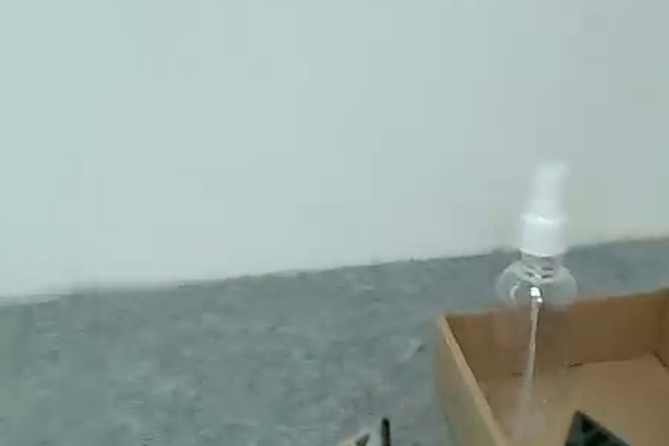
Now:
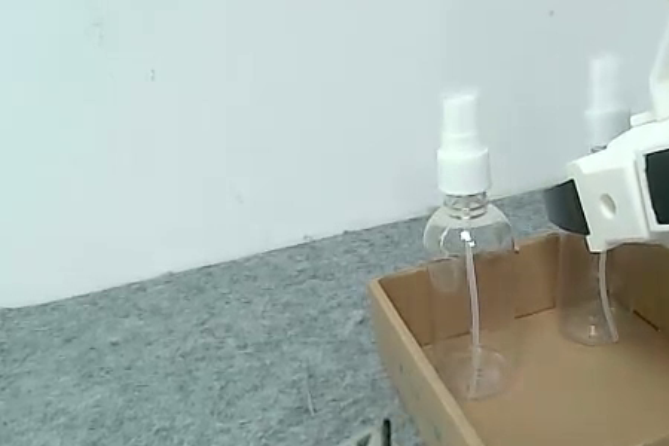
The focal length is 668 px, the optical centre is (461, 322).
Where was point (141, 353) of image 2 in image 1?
[217, 350]
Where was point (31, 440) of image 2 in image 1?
[113, 418]
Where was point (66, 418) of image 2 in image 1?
[144, 401]
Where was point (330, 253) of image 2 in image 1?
[396, 279]
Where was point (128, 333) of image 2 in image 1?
[205, 329]
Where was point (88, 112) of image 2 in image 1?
[200, 124]
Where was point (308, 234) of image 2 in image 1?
[376, 256]
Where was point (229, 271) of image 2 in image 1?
[304, 281]
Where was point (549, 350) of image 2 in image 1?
[593, 401]
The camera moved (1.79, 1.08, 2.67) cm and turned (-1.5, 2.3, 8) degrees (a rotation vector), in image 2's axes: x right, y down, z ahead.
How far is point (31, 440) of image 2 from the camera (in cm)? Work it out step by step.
Same point in image 1: (113, 418)
Lens distortion: small
Without the rotation = (113, 418) rotated by (1.5, -2.3, -8) degrees = (96, 452)
Disparity in x = 96 - 31 = 65 px
Pixels from centre = 96 - 461 = -365 px
Depth = (focal length · move right - pixels from centre · move ahead) / disparity = (668 · 1.79 - (-365) · 2.67) / 65 = (1195.72 - (-974.55)) / 65 = 2170.27 / 65 = 33.4 cm
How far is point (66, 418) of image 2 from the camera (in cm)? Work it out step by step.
Same point in image 1: (144, 401)
Lens distortion: small
Without the rotation = (144, 401) rotated by (1.5, -2.3, -8) degrees = (125, 431)
Disparity in x = 125 - 66 = 59 px
Pixels from centre = 125 - 461 = -336 px
Depth = (focal length · move right - pixels from centre · move ahead) / disparity = (668 · 1.79 - (-336) · 2.67) / 59 = (1195.72 - (-897.12)) / 59 = 2092.84 / 59 = 35.5 cm
